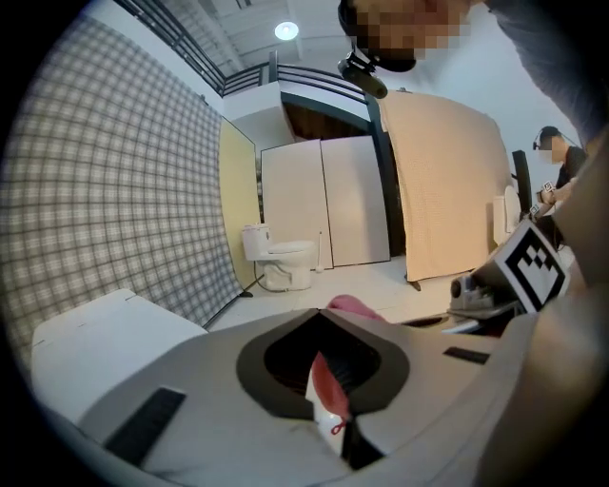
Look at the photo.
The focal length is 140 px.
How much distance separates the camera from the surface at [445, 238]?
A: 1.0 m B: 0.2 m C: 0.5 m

A

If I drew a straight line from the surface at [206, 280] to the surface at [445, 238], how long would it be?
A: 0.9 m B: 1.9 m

B

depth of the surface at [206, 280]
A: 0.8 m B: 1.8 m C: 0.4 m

A

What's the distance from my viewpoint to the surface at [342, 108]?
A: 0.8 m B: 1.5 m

B

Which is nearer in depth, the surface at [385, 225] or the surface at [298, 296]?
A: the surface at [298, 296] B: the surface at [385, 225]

A

